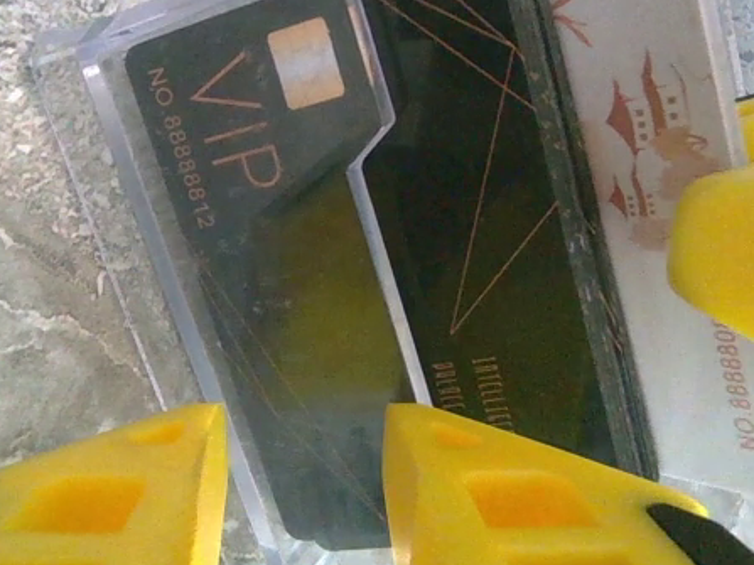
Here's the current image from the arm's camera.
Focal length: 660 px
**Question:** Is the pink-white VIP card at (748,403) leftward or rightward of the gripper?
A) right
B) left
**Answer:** A)

